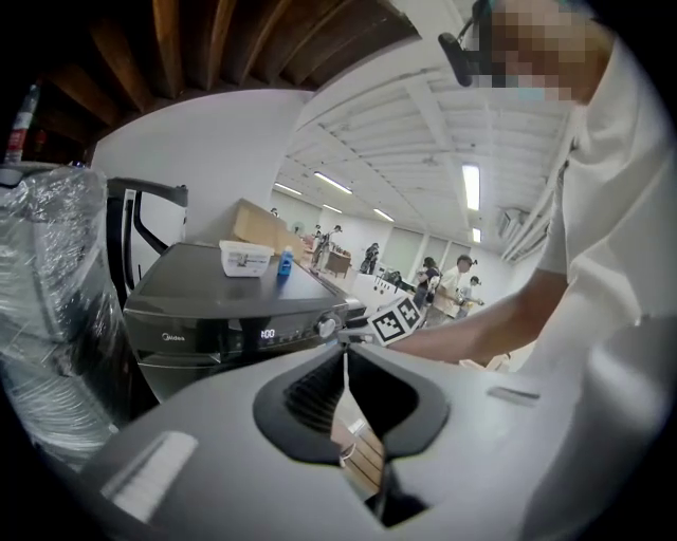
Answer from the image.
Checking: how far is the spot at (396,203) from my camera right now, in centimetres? 413.4cm
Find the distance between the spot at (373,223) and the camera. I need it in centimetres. 502.2cm
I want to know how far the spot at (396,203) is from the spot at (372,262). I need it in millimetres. 1867mm
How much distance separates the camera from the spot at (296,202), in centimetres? 552.2cm
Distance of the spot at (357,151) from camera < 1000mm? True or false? False
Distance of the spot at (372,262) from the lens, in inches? 191.0in
